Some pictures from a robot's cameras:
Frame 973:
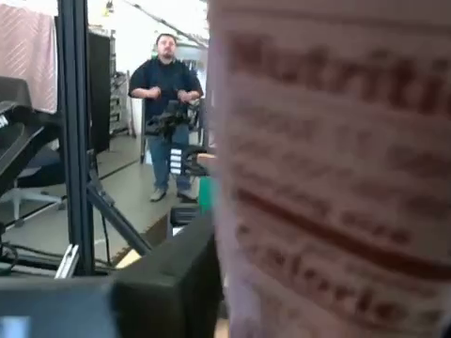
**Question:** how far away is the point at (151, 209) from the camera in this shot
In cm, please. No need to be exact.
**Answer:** 290 cm

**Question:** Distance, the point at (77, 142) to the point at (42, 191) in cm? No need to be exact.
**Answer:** 317 cm

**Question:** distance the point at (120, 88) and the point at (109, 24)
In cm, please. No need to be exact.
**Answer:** 92 cm

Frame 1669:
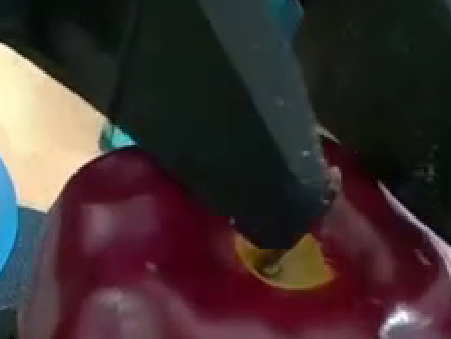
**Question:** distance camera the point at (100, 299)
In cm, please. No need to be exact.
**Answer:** 7 cm

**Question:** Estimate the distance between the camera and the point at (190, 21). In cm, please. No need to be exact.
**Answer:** 7 cm

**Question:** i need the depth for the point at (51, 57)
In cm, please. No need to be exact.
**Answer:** 10 cm

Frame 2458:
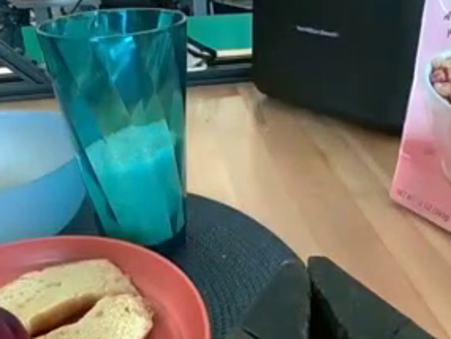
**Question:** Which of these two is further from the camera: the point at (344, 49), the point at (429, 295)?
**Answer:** the point at (344, 49)

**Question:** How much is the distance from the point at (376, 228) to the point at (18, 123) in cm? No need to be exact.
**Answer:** 32 cm

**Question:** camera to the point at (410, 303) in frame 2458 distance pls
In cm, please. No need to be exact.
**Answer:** 31 cm

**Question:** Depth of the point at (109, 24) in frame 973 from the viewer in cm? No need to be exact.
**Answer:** 452 cm

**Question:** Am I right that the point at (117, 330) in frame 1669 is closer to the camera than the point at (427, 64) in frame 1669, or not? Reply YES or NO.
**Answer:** YES

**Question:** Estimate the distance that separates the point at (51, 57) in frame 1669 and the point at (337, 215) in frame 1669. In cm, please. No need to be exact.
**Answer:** 5 cm

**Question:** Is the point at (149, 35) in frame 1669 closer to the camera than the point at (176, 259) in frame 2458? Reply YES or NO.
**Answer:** YES

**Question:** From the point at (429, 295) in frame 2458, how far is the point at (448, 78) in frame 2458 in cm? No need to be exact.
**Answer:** 15 cm

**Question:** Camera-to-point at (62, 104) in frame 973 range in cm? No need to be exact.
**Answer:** 54 cm

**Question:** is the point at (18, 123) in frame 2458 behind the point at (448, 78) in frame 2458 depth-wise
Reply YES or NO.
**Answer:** YES

